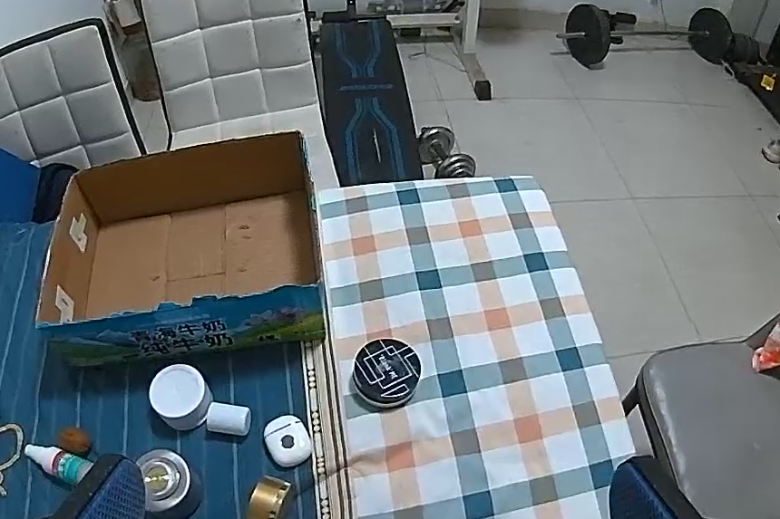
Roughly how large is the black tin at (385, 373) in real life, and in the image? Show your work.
Real size ≈ 8.0 cm
Edges: (380, 411), (391, 339)
Apparent size = sqrt((391 - 380)^2 + (411 - 339)^2) = 73 px
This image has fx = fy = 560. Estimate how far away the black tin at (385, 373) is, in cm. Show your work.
Depth = focal length * real size / apparent size = 560 * 8.0 / 73 = 61.4 cm
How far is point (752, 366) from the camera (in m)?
0.91
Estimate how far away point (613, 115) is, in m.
2.02
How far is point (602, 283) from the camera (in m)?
1.57
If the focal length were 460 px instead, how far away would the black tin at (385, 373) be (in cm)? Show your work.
Depth = focal length * real size / apparent size = 460 * 8.0 / 73 = 50.4 cm
